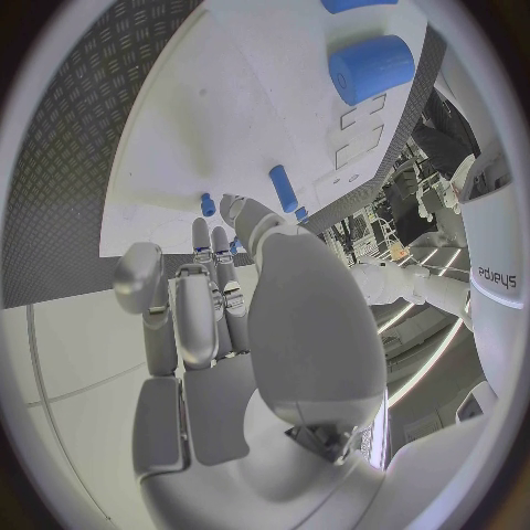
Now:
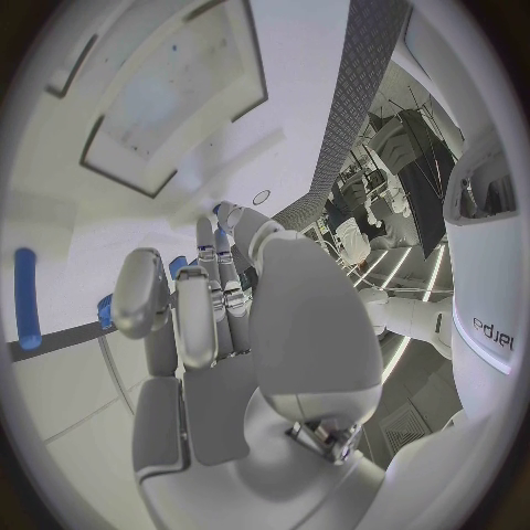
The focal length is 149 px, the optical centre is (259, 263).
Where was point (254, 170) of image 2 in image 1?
[360, 153]
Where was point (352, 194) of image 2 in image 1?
[404, 182]
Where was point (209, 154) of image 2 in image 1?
[352, 141]
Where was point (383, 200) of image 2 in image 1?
[435, 192]
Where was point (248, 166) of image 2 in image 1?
[359, 150]
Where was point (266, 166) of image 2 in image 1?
[365, 151]
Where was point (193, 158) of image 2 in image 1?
[347, 141]
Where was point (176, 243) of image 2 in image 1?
[306, 189]
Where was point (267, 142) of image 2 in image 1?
[370, 139]
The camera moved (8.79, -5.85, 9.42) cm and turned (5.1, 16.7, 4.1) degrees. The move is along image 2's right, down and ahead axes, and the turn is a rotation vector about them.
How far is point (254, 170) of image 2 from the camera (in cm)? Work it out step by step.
Match in image 1: (360, 153)
Lens distortion: too large to triangulate
Depth by eye ~ 11.7 cm
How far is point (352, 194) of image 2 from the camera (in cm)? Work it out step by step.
Match in image 1: (404, 182)
Lens distortion: too large to triangulate
Depth by eye ~ 168.0 cm
